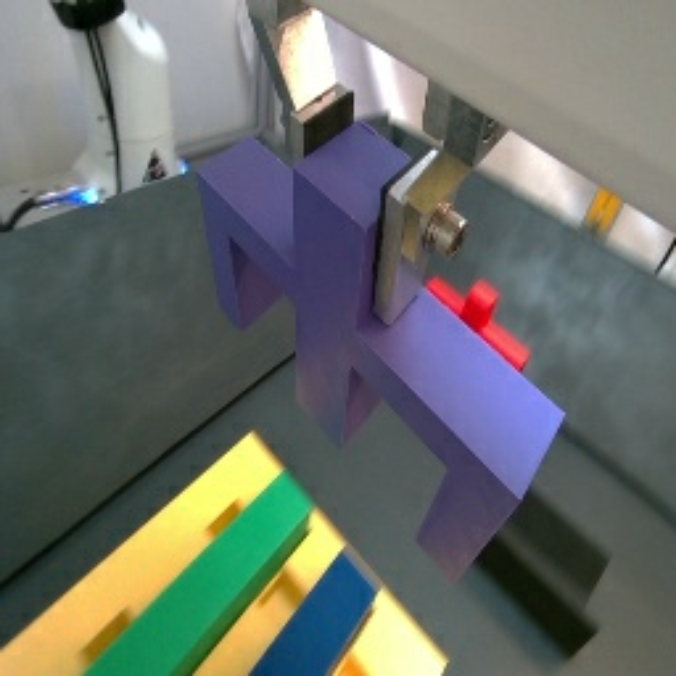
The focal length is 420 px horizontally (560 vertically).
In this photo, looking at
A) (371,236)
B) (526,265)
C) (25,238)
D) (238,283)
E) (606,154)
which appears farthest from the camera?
(526,265)

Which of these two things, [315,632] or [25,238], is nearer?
[315,632]

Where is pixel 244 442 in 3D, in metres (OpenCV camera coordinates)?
(-0.084, 0.074, 0.404)

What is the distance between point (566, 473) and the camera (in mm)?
522

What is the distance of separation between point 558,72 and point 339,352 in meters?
0.10

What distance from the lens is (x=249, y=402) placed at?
508mm

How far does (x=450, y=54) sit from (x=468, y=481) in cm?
9.5

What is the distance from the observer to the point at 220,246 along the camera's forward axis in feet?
0.63

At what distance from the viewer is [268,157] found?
18.4cm

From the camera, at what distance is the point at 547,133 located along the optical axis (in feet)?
0.21

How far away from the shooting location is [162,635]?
0.27 metres

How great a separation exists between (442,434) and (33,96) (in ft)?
3.07

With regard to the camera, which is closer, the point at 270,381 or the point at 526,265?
the point at 270,381

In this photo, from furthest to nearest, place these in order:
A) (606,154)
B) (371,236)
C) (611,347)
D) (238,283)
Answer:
(611,347), (238,283), (371,236), (606,154)

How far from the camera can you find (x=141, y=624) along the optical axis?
27.3 cm

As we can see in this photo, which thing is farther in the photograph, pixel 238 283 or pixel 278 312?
pixel 278 312

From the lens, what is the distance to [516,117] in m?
0.07

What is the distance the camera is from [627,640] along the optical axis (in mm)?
407

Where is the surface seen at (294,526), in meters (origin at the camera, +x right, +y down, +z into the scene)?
(-0.029, 0.112, 0.333)

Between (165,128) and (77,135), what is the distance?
0.41 metres

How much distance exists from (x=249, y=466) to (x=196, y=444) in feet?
0.33

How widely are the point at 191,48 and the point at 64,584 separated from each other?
0.88 metres

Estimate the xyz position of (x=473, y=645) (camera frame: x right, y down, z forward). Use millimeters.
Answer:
(134, 213, 381)
